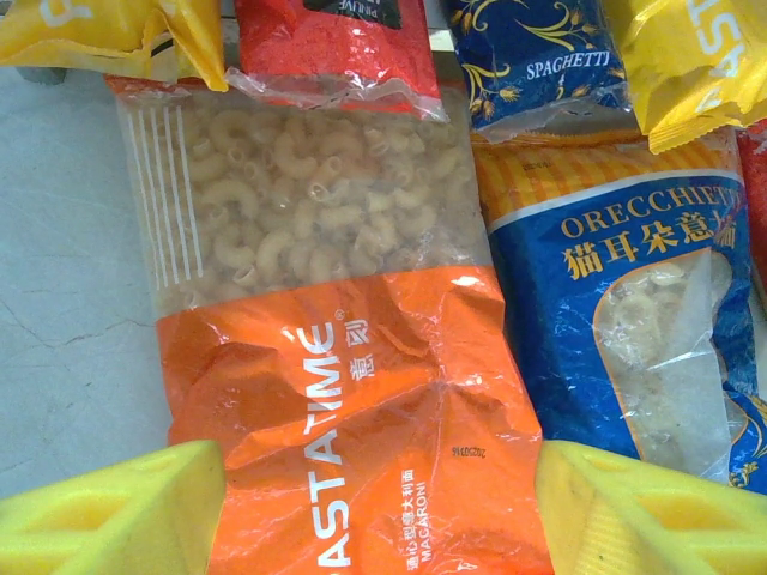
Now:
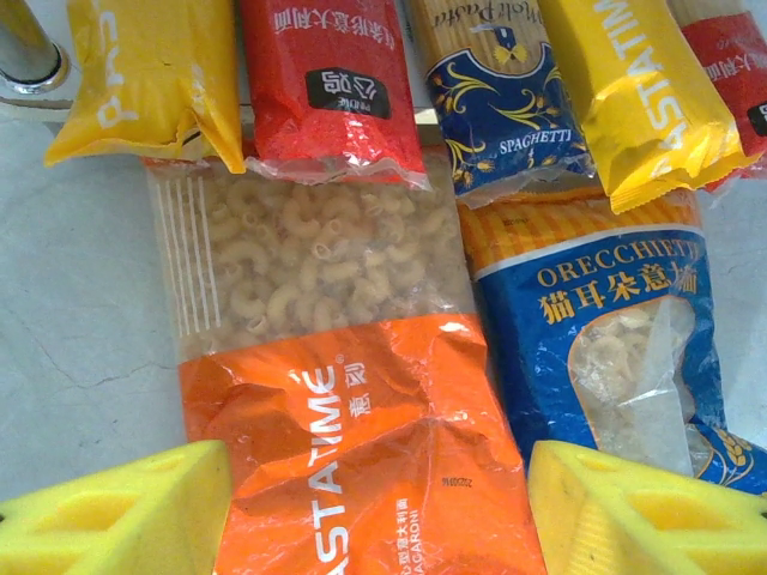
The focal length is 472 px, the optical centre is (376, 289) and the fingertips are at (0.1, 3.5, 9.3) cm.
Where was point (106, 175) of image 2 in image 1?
[71, 106]
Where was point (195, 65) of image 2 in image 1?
out of view
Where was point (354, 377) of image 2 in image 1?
[356, 336]
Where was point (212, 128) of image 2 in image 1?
[186, 34]
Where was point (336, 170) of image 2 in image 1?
[335, 91]
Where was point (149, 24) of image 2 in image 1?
out of view
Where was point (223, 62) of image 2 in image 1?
out of view
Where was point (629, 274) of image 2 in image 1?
[666, 224]
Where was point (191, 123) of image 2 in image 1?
[160, 28]
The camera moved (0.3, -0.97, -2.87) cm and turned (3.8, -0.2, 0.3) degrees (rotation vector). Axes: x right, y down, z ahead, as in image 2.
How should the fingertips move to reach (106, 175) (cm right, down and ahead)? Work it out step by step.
Same point in image 1: (71, 106)
Lens distortion: small
With the camera's turn undone = (71, 106) rotated by (-3.8, 0.2, -0.3) degrees = (79, 143)
Disparity in y = 143 - 175 = -32 px
Pixels from centre = 143 - 289 = -146 px
Depth = (focal length * move down - pixels from centre * move ahead) / disparity = (472 * (-0.97) - (-146) * (-2.87)) / (-32) = (-457.84 - 419.02) / (-32) = -876.86 / (-32) = 27.4 cm
Right of the camera: about -15.9 cm
Down from the camera: about -6.7 cm
Offset = (right, down, depth) - fingertips = (-15.9, -6.7, 27.4) - (0.1, 3.5, 9.3) = (-16.0, -10.2, 18.1) cm
Between the fingers? no
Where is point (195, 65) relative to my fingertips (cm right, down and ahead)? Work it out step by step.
Same point in image 1: out of view, so can't triangulate
Depth: about 18.4 cm
Right of the camera = (x - centre x) * depth / focal length = (195 - 376) * 18.4 / 472 = -7.1 cm
Down from the camera = (y - centre y) * depth / focal length = (65 - 289) * 18.4 / 472 = -8.7 cm
Offset = (right, down, depth) - fingertips = (-7.1, -8.7, 18.4) - (0.1, 3.5, 9.3) = (-7.2, -12.2, 9.1) cm
Between the fingers? no
